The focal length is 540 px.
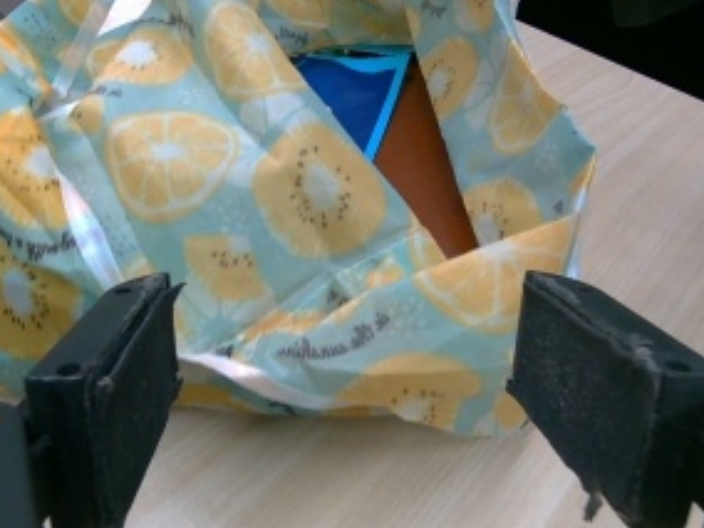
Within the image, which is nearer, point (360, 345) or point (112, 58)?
point (360, 345)

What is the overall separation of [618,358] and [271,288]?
0.393ft

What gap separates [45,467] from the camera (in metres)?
0.062

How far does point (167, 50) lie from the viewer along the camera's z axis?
21.1 centimetres

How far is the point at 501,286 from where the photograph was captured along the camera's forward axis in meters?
0.161

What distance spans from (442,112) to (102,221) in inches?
6.46

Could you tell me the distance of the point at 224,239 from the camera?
0.174 meters

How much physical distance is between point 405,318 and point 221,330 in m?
0.059

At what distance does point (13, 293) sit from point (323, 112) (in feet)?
0.403

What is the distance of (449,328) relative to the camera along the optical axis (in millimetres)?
161

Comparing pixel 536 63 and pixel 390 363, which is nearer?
pixel 390 363

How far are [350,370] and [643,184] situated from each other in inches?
12.01

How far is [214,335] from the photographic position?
0.170 metres

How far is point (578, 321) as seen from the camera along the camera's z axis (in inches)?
3.36

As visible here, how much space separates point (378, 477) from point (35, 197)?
0.509 feet

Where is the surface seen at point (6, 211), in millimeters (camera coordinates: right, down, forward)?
(-106, -16, 155)

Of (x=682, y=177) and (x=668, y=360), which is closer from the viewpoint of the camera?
(x=668, y=360)

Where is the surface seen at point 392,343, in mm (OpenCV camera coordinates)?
(12, 23, 160)

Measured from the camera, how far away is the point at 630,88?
474 millimetres

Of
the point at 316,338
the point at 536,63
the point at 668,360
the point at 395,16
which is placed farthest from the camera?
the point at 536,63

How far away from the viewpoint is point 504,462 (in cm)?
22.0

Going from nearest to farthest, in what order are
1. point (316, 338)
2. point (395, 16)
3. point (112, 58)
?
1. point (316, 338)
2. point (112, 58)
3. point (395, 16)

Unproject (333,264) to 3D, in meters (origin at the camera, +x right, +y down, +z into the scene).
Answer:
(-0.007, 0.000, 0.186)
